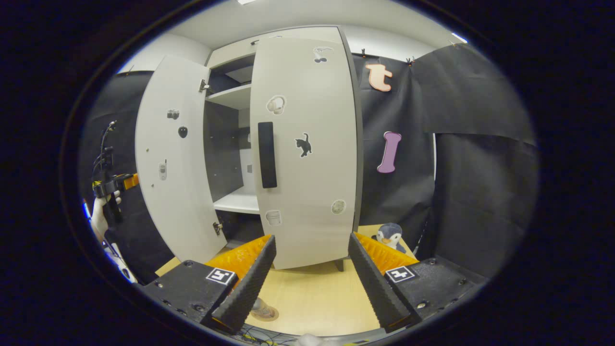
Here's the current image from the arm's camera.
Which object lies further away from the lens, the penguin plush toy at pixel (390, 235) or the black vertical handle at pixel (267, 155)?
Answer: The farther one is the penguin plush toy.
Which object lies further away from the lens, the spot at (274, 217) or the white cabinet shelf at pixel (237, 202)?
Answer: The farther one is the white cabinet shelf at pixel (237, 202).
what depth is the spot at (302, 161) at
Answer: Depth: 33.6 cm.
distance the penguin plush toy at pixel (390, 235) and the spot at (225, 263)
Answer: Best guess: 55.0 cm.
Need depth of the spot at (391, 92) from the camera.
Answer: Maybe 76.0 cm.
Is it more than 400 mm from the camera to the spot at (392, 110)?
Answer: yes
